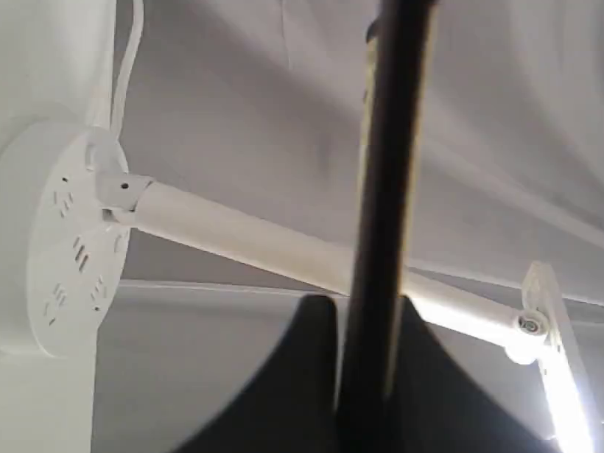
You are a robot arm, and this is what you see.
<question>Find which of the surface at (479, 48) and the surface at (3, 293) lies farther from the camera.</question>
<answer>the surface at (479, 48)</answer>
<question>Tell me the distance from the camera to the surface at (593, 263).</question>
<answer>4.3 feet</answer>
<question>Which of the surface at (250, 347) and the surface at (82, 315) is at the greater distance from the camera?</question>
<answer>the surface at (250, 347)</answer>
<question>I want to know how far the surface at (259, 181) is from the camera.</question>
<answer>4.1 feet</answer>
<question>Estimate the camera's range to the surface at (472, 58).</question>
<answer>3.9 feet</answer>
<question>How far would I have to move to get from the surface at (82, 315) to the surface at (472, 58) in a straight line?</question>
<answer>3.2 feet</answer>
